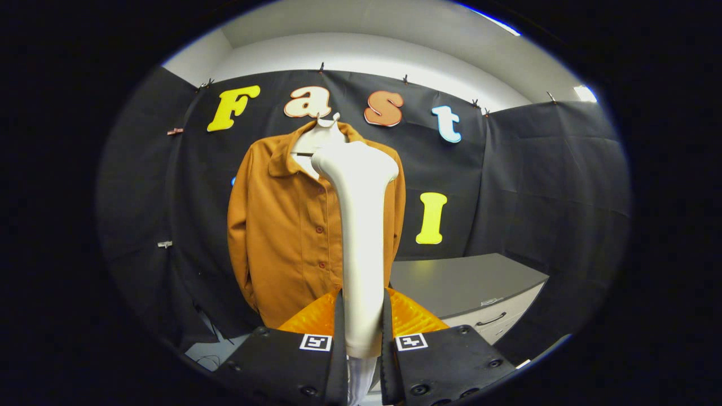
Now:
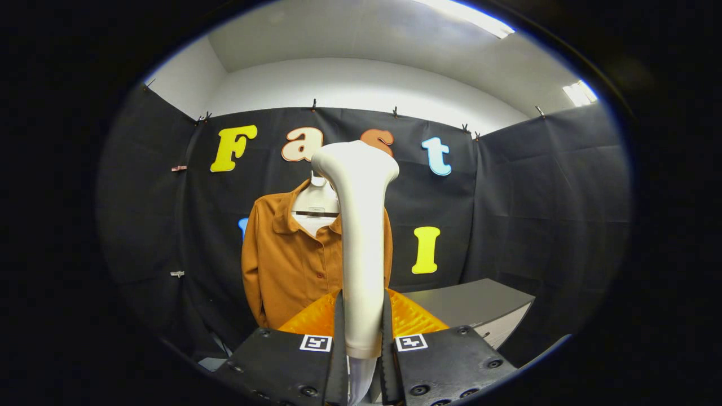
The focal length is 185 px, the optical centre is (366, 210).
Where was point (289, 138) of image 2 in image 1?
[293, 96]
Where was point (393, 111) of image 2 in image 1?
[404, 79]
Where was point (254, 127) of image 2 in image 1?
[257, 87]
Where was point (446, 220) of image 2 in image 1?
[453, 188]
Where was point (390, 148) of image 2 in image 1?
[399, 110]
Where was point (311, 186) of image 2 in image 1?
[317, 127]
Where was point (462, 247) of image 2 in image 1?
[468, 220]
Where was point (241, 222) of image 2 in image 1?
[234, 180]
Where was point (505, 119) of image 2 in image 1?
[515, 102]
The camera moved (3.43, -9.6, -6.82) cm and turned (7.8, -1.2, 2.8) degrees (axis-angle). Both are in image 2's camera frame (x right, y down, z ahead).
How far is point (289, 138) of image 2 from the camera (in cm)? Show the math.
Same point in image 1: (293, 96)
Lens distortion: too large to triangulate
Estimated depth ≈ 87.3 cm
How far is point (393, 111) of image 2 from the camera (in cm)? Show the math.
Same point in image 1: (404, 79)
Lens distortion: too large to triangulate
Estimated depth ≈ 101.6 cm
